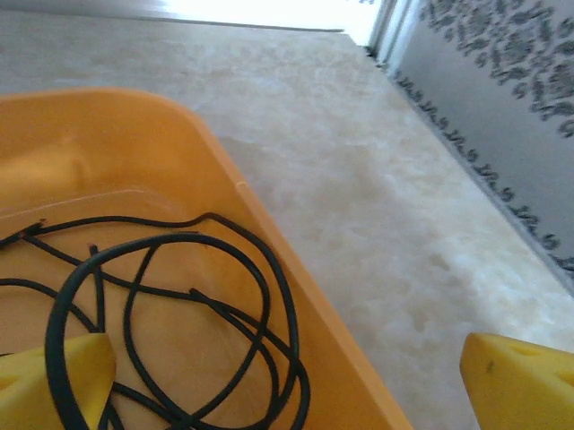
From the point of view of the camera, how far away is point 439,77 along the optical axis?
1.381 ft

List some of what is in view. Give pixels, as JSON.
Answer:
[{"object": "black cable", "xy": [180, 237]}]

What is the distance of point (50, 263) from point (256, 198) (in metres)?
0.11

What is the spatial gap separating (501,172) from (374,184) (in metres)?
0.17

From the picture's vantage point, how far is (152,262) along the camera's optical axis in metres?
0.18

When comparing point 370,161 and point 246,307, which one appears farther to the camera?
point 370,161

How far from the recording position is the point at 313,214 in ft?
0.77

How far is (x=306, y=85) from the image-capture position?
0.35 meters

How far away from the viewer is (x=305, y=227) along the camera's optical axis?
22.5 centimetres

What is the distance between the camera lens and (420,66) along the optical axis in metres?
0.45

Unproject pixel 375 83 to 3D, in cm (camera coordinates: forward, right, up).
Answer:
(37.8, 9.5, 14.6)

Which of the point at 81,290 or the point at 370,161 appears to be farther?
the point at 370,161

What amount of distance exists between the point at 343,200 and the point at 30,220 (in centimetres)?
18.7

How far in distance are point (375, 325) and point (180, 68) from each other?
0.28 meters

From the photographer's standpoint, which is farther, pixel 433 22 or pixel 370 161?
pixel 433 22

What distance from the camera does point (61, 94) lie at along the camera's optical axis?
0.16 meters

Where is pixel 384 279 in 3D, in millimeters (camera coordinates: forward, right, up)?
(209, 57, -36)

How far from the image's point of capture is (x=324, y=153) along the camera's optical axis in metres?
0.28
